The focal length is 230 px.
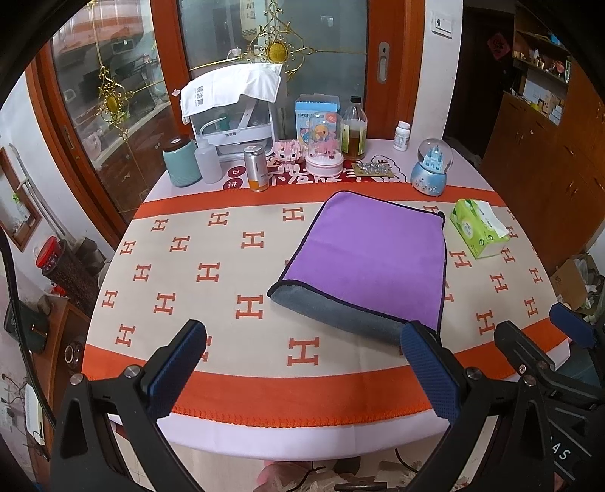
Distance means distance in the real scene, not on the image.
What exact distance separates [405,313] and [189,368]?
0.350m

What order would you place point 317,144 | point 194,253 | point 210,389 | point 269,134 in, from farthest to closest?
1. point 269,134
2. point 317,144
3. point 194,253
4. point 210,389

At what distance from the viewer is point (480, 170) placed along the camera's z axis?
1782mm

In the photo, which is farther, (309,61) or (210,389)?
(309,61)

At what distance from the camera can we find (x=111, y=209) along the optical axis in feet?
3.209

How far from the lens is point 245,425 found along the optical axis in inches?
10.28

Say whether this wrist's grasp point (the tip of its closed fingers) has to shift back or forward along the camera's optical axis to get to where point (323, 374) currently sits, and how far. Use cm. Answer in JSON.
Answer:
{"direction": "forward", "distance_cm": 17.8}

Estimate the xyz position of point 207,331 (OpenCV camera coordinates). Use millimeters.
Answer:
(-156, 125, 352)

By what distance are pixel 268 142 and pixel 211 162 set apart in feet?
0.603

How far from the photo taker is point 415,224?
0.470 m

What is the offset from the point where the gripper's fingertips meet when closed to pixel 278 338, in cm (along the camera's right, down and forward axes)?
(-3.4, 9.2, 21.6)

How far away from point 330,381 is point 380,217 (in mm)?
350

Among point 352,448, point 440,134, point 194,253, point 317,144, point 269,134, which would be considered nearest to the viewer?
point 352,448

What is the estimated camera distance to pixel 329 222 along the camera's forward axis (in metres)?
0.482

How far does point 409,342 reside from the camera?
10.0 cm

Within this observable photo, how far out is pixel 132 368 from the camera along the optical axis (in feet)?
0.213

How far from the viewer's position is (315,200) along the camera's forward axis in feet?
1.765

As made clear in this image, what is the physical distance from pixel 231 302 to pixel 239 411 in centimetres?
18.6

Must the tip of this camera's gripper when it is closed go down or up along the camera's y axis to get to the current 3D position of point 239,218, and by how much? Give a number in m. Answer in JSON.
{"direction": "up", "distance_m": 0.121}

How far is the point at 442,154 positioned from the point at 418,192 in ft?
0.418

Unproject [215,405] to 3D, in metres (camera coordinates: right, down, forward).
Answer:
(-0.127, 0.220, 0.278)

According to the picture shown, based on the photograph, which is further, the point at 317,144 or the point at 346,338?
the point at 317,144

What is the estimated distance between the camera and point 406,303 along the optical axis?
0.364 meters

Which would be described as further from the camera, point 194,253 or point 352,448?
point 194,253

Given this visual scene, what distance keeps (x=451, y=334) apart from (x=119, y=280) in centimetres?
69.2

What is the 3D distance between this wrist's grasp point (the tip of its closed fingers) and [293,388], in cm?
22.7

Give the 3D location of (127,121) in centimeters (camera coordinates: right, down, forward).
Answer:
(-73.2, -56.7, 65.0)
